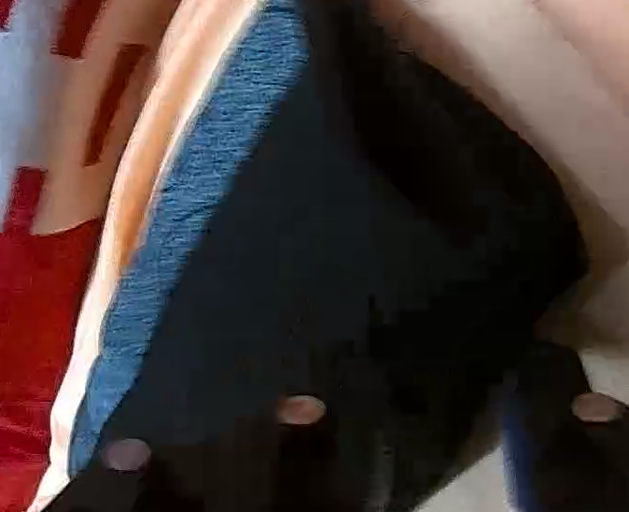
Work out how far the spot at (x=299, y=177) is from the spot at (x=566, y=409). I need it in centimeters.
They're about 9.8 cm apart.
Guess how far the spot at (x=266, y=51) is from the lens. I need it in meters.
Estimated at 0.166 m.
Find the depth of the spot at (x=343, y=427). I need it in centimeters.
The spot at (x=343, y=427) sits about 8.7 cm away.
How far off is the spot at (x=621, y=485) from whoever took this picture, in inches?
Roughly 2.5 in from the viewpoint.
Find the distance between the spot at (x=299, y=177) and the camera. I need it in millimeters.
Approximately 156 mm.
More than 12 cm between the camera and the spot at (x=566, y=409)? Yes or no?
no
